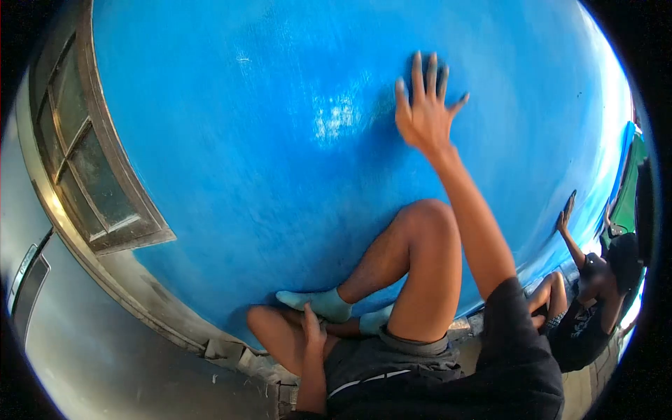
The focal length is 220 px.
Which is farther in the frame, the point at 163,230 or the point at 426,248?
the point at 163,230

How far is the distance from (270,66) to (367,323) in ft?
2.152

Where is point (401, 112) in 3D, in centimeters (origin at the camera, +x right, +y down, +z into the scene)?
(12.0, -15.4, 29.2)

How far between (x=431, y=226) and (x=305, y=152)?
0.260 meters

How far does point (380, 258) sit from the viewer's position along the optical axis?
46.3cm

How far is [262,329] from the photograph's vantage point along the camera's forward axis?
58.1 centimetres

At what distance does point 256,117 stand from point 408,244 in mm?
366

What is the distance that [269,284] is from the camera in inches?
24.05

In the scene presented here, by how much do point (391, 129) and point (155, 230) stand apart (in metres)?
0.663

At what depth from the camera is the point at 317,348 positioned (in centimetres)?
46.7

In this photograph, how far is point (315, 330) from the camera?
50.0 cm

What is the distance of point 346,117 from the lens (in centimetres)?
33.4

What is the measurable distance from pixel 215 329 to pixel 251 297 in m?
0.510

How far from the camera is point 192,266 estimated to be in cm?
58.0

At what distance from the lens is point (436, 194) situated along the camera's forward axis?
1.372ft

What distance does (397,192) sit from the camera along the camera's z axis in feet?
1.392

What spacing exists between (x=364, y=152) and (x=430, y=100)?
154 mm

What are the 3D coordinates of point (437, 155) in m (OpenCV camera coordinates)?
(0.169, -0.084, 0.281)

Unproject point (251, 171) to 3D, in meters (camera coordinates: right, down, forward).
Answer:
(-0.140, -0.079, 0.393)
